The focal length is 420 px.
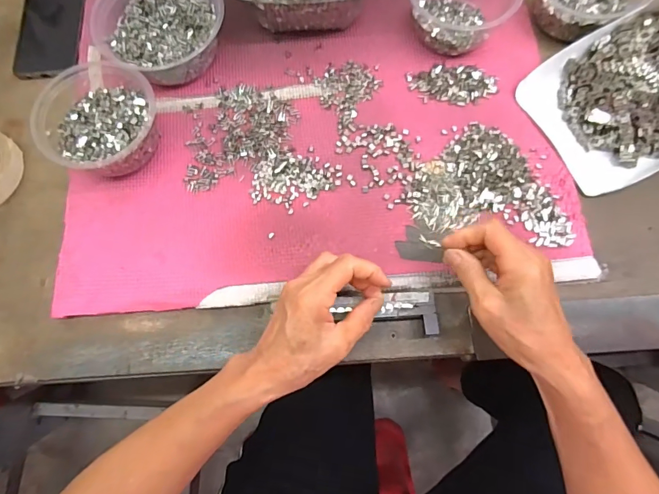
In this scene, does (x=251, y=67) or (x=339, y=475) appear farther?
(x=339, y=475)

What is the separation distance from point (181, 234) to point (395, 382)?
2.699 feet

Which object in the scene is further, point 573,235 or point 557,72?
point 557,72

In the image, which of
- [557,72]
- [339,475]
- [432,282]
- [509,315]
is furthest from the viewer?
[339,475]

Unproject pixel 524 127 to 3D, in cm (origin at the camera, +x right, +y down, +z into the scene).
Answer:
(20.7, -12.7, 45.0)

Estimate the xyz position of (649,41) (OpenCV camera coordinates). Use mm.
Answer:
(321, -207, 426)

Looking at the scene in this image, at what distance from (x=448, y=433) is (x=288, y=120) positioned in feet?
2.852

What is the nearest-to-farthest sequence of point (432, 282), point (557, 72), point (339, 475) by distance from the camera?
point (432, 282), point (557, 72), point (339, 475)

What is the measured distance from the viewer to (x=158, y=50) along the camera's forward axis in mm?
424

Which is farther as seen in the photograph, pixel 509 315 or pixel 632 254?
pixel 632 254

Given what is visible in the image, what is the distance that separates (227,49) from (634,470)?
1.770 feet

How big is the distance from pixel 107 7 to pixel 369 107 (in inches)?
11.57

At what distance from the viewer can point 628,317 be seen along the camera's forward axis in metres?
0.396

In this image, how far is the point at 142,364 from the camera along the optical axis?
0.394m

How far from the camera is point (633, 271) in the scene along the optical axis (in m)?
0.413

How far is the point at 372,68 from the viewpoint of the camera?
18.53 inches

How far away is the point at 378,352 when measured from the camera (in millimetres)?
399

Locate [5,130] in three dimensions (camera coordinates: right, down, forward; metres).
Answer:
(-0.372, -0.134, 0.468)

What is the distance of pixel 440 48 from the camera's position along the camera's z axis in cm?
45.5

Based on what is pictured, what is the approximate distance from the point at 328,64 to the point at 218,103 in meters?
0.132

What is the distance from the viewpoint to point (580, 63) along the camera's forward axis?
1.470 feet

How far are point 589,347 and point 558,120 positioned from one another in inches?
9.26

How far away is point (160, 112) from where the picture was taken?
45.8 cm
